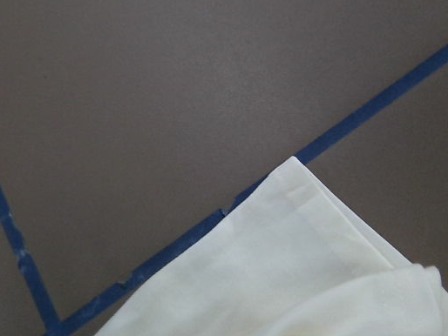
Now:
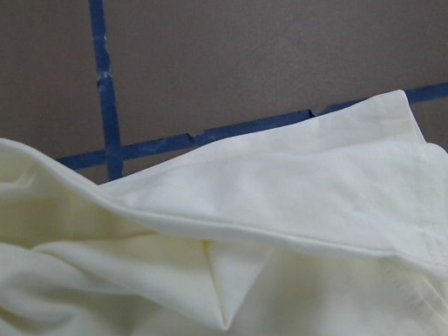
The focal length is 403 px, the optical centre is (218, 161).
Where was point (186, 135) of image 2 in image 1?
[117, 284]
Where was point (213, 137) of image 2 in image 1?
[142, 277]
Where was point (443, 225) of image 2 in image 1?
[376, 286]
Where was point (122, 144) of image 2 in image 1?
[60, 319]
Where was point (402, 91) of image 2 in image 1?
[295, 158]
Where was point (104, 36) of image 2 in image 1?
[9, 214]
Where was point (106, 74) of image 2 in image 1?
[23, 252]
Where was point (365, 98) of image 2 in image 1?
[267, 174]
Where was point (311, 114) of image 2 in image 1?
[222, 214]
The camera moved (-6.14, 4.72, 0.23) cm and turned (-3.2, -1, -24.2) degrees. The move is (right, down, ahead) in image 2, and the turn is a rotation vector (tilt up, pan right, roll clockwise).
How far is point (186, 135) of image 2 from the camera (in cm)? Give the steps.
Same point in image 1: (117, 284)
Lens distortion: small
With the camera's turn undone = (117, 284) rotated by (3.2, 1, 24.2) degrees = (89, 210)
Parallax in x = 89 - 186 = -97 px
Pixels from centre = 89 - 218 = -129 px
Depth = (focal length · move right - pixels from centre · move ahead) / parallax = (403 · (-6.14) - (-129) · 0.23) / (-97) = (-2474.42 - (-29.67)) / (-97) = -2444.75 / (-97) = 25.2 cm
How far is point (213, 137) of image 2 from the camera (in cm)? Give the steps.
Same point in image 1: (142, 277)
Lens distortion: small
With the camera's turn undone = (142, 277) rotated by (3.2, 1, 24.2) degrees = (114, 214)
Parallax in x = 114 - 213 = -99 px
Pixels from centre = 114 - 218 = -104 px
Depth = (focal length · move right - pixels from centre · move ahead) / parallax = (403 · (-6.14) - (-104) · 0.23) / (-99) = (-2474.42 - (-23.92)) / (-99) = -2450.5 / (-99) = 24.8 cm
